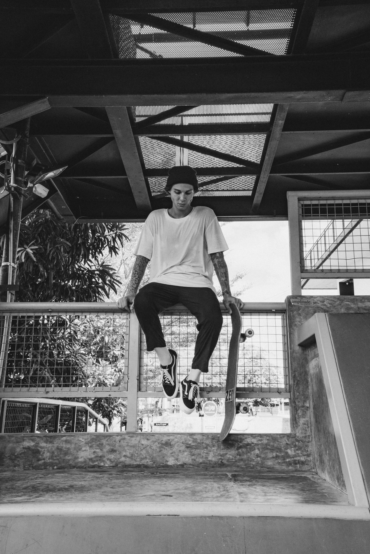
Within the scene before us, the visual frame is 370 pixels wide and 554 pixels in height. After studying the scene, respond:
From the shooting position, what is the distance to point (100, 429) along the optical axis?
36.8 ft

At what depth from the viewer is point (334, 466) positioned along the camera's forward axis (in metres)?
1.97

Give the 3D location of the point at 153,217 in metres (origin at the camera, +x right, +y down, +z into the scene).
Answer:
(-0.24, -0.46, 3.41)

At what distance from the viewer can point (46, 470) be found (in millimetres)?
2605

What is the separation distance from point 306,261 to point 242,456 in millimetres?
1573

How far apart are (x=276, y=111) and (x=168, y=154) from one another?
1.08m

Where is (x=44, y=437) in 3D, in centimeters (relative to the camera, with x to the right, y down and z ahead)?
(-88, 101, 277)

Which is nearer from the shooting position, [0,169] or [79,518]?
[79,518]

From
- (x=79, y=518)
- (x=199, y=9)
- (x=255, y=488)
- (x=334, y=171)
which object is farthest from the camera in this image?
(x=334, y=171)

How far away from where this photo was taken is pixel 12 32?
3.03m

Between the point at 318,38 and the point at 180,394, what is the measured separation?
8.60ft

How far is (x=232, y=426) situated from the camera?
8.73ft

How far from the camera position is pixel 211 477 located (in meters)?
2.16

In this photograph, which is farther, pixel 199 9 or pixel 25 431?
pixel 25 431

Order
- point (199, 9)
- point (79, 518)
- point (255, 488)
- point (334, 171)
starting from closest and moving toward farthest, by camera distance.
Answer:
1. point (79, 518)
2. point (255, 488)
3. point (199, 9)
4. point (334, 171)

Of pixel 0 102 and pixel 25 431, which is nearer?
pixel 0 102

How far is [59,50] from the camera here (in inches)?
125

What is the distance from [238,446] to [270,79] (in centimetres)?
245

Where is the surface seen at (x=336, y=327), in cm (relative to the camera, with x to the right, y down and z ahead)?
(73, 24, 213)

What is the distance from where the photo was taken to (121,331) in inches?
128

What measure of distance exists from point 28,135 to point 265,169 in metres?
2.09

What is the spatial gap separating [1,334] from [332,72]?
2.99m

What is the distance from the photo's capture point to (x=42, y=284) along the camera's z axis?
702 cm
